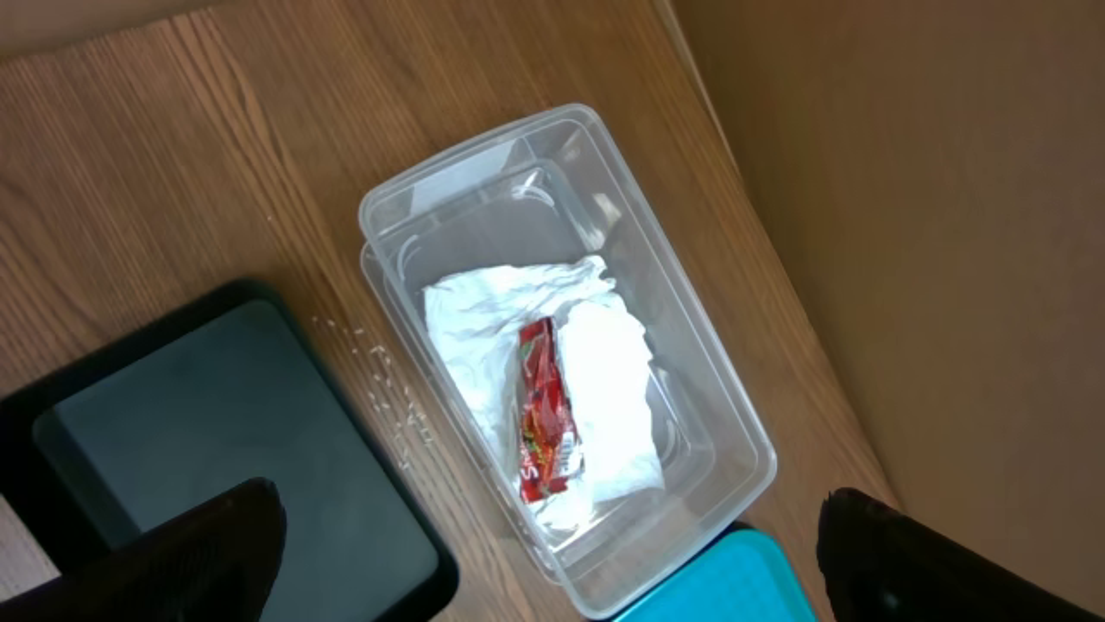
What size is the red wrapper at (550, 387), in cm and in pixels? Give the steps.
True size ≈ 13.1 cm
Endpoints: (550, 318), (550, 495)
Size in the image = 495 − 318 = 177 px
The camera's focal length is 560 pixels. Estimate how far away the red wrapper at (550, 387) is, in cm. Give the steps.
Depth = focal length × true size ÷ size in the image = 560 × 13.1 ÷ 177 = 41.4 cm
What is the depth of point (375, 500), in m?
0.420
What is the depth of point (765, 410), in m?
0.546
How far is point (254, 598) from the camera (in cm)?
8.7
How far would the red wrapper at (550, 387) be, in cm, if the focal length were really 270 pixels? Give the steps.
Depth = focal length × true size ÷ size in the image = 270 × 13.1 ÷ 177 = 20.0 cm
